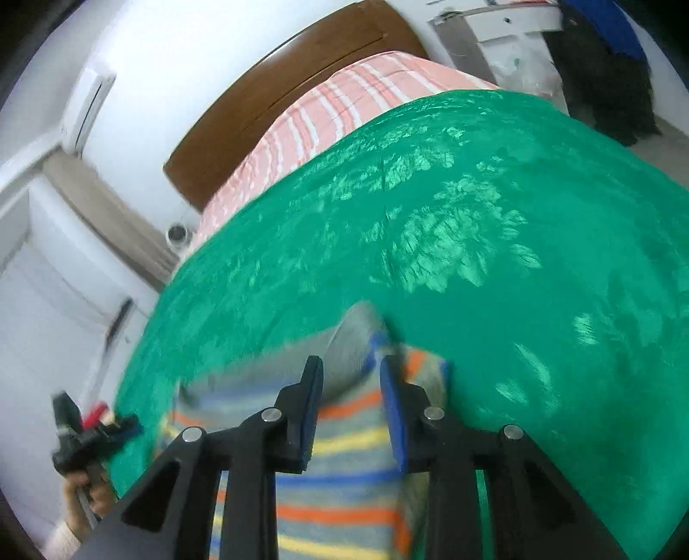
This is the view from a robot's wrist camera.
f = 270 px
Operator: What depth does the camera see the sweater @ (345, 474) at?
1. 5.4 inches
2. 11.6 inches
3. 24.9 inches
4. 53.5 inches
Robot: 1. 5.4 inches
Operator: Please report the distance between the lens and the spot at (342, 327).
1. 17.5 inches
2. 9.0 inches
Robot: 2. 9.0 inches
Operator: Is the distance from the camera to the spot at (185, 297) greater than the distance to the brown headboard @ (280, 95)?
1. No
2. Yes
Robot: 1. No
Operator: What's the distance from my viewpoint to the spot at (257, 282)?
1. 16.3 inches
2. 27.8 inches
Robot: 1. 16.3 inches
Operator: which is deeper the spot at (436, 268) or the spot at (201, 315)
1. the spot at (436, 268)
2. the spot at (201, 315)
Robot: 2. the spot at (201, 315)
